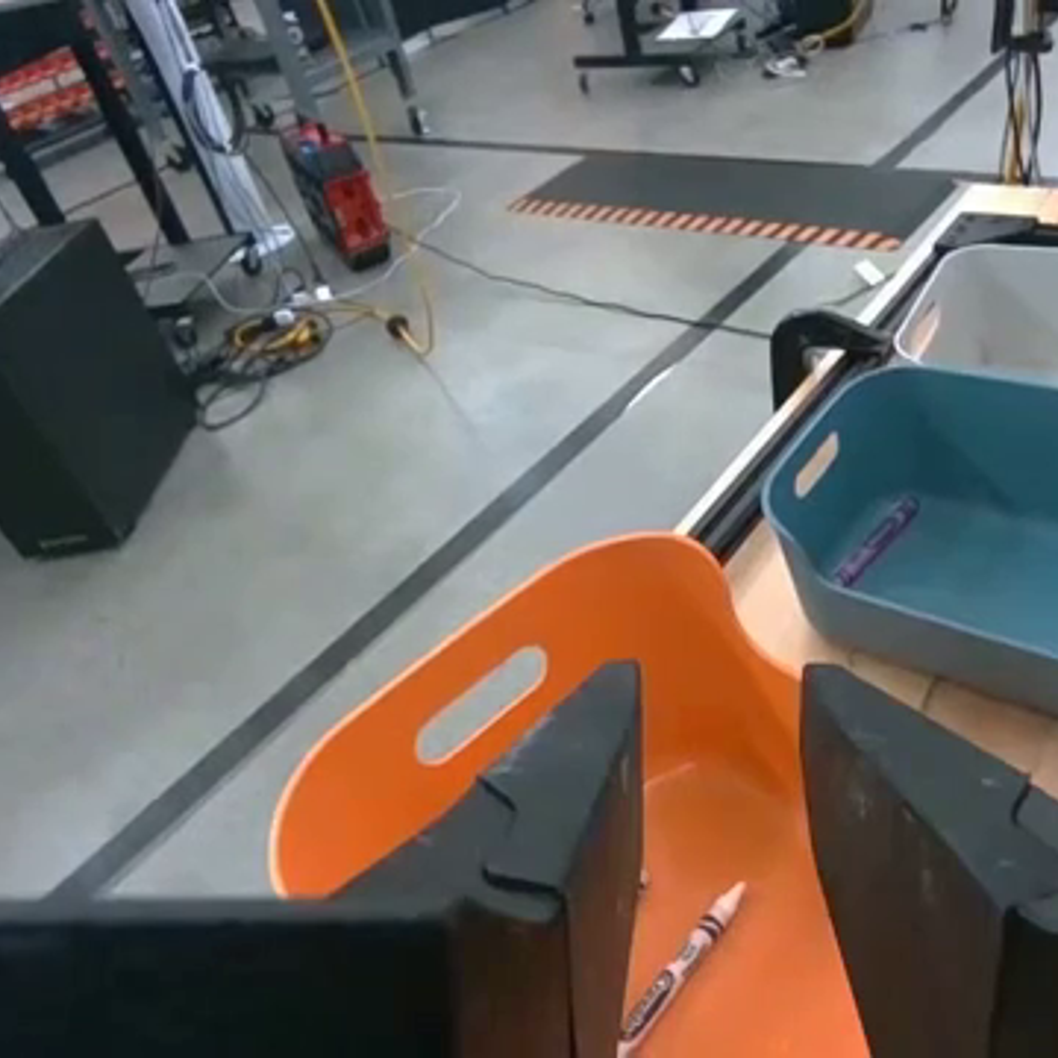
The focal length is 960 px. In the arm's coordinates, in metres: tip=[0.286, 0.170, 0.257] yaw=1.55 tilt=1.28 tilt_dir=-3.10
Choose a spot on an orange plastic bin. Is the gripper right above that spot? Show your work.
Orange plastic bin: pixel (633, 601)
Where the gripper would land: below the picture
Offset right in the picture ≈ -0.043 m
Offset up in the picture ≈ 0.208 m
Picture right, in the arm's axes = (cos(yaw), sin(yaw)) = (cos(1.55), sin(1.55)) = (0.021, 1.000)
Picture up, in the arm's axes = (-sin(yaw), cos(yaw)) = (-1.000, 0.021)
Move = offset right * picture right + offset up * picture up = -0.043 * (0.021, 1.000) + 0.208 * (-1.000, 0.021) = (-0.209, -0.039) m
New position = tip + move = (0.286, 0.170) + (-0.209, -0.039) = (0.077, 0.131) m
Length of the move = sqrt((-0.209)^2 + (-0.039)^2) = 0.213 m
Lined up (within 0.02 m)? 0.213 >= 0.02, so no
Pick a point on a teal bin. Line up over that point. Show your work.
Teal bin: pixel (1035, 530)
Where the gripper would land: below the picture
Offset right in the picture ≈ 0.151 m
Offset up in the picture ≈ 0.320 m
Picture right, in the arm's axes = (cos(yaw), sin(yaw)) = (cos(1.55), sin(1.55)) = (0.021, 1.000)
Picture up, in the arm's axes = (-sin(yaw), cos(yaw)) = (-1.000, 0.021)
Move = offset right * picture right + offset up * picture up = 0.151 * (0.021, 1.000) + 0.320 * (-1.000, 0.021) = (-0.317, 0.158) m
New position = tip + move = (0.286, 0.170) + (-0.317, 0.158) = (-0.031, 0.328) m
Length of the move = sqrt((-0.317)^2 + 0.158^2) = 0.354 m
Already lined up (within 0.02 m)? 0.354 >= 0.02, so no
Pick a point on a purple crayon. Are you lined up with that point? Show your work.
Purple crayon: pixel (900, 515)
Where the gripper would land: below the picture
Offset right in the picture ≈ 0.087 m
Offset up in the picture ≈ 0.342 m
Picture right, in the arm's axes = (cos(yaw), sin(yaw)) = (cos(1.55), sin(1.55)) = (0.021, 1.000)
Picture up, in the arm's axes = (-sin(yaw), cos(yaw)) = (-1.000, 0.021)
Move = offset right * picture right + offset up * picture up = 0.087 * (0.021, 1.000) + 0.342 * (-1.000, 0.021) = (-0.340, 0.094) m
New position = tip + move = (0.286, 0.170) + (-0.340, 0.094) = (-0.054, 0.264) m
Length of the move = sqrt((-0.340)^2 + 0.094^2) = 0.353 m
Lined up (within 0.02 m)? 0.353 >= 0.02, so no
